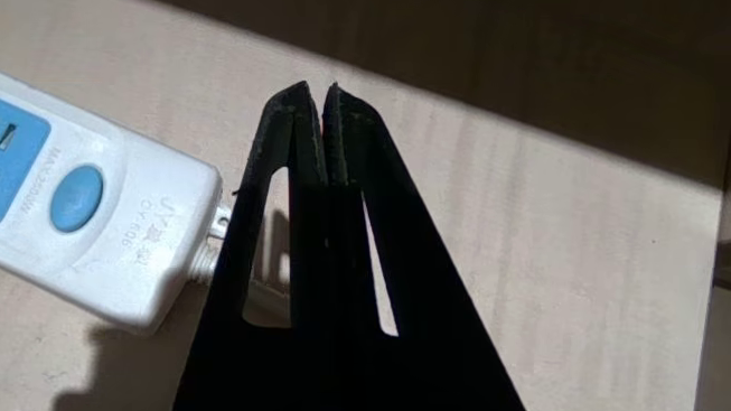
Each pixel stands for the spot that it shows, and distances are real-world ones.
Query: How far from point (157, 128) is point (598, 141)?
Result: Straight line: 6.2 in.
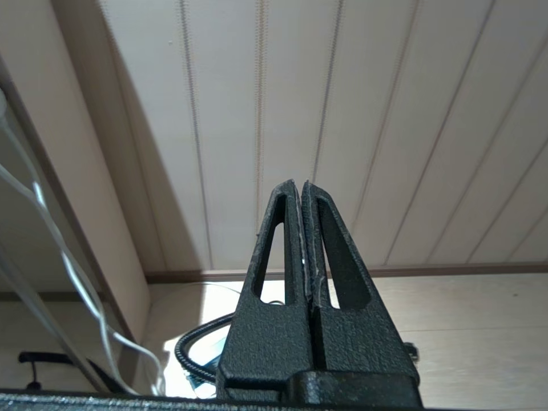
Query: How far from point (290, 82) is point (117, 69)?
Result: Straight line: 11.1 in.
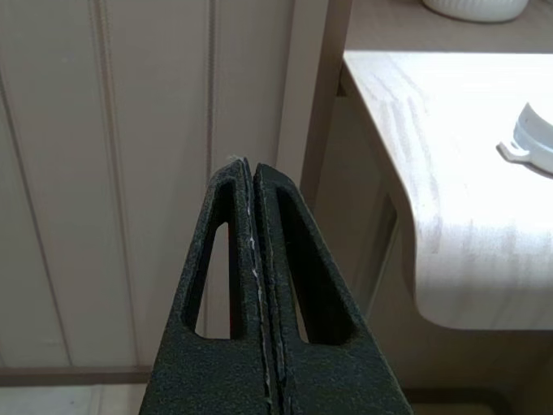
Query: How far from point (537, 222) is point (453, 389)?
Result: Straight line: 33.3 in.
